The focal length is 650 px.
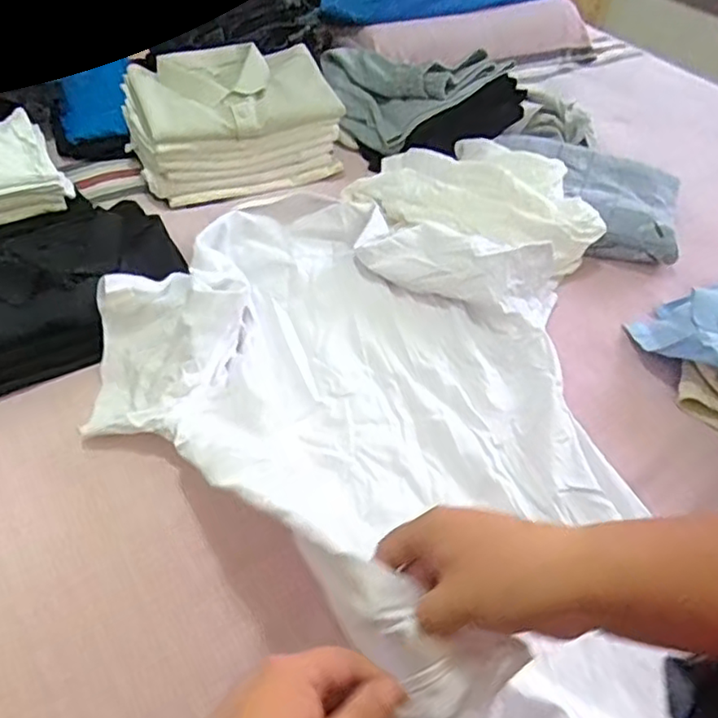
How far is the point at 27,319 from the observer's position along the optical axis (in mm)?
702

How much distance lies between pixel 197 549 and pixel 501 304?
447 millimetres

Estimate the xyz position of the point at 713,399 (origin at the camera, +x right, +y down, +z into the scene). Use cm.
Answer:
(41.2, 4.6, 76.6)

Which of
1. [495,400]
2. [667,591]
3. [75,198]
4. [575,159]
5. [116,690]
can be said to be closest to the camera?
[667,591]

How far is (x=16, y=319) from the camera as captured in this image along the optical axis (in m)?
0.70

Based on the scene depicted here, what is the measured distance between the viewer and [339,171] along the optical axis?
1022mm

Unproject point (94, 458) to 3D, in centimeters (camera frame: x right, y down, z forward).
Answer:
(-26.3, 9.9, 64.0)

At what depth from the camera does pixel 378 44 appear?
120.1cm

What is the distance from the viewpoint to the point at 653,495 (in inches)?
27.04

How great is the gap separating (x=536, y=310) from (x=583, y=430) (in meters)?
0.18

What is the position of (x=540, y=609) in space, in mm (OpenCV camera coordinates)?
(85, 118, 313)

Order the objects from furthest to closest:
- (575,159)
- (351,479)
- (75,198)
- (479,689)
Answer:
(575,159) > (75,198) > (351,479) > (479,689)

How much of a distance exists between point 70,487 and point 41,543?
0.188ft

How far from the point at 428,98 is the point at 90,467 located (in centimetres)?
76.0

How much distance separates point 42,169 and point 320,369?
43.5 cm

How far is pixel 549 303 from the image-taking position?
0.84 m

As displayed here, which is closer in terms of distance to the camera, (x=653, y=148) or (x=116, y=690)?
(x=116, y=690)

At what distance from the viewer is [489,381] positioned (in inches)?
29.44

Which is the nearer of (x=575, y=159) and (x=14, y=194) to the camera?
(x=14, y=194)

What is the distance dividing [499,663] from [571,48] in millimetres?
1410

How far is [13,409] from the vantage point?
669 millimetres

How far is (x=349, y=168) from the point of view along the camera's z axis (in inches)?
41.21

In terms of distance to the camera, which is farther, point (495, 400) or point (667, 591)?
point (495, 400)
